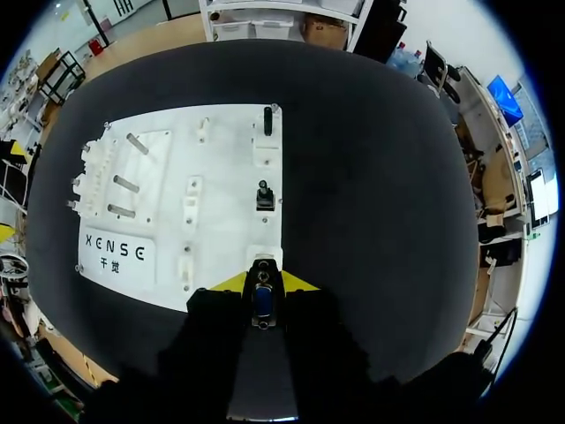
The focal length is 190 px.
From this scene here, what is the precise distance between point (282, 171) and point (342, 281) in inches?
5.44

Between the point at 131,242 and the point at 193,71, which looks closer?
the point at 131,242

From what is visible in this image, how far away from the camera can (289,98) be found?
0.755ft

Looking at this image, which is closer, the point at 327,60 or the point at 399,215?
the point at 399,215

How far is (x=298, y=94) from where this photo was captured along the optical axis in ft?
0.766

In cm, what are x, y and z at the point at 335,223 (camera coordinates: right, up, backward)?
(6.9, -1.8, -19.6)

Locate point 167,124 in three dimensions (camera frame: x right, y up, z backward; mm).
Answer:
(-142, 112, -207)

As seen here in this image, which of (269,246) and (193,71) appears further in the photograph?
(193,71)

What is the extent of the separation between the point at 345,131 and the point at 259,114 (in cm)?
11.7

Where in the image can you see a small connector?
[261,299]

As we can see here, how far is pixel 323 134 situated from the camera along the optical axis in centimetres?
22.0

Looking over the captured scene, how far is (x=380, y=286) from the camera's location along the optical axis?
0.183 meters

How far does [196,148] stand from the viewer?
200 mm

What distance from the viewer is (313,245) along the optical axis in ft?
0.622

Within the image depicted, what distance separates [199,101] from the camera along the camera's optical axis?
22.2 centimetres

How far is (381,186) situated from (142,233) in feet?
0.969

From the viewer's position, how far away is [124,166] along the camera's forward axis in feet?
0.624

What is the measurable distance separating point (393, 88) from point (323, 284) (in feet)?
1.260
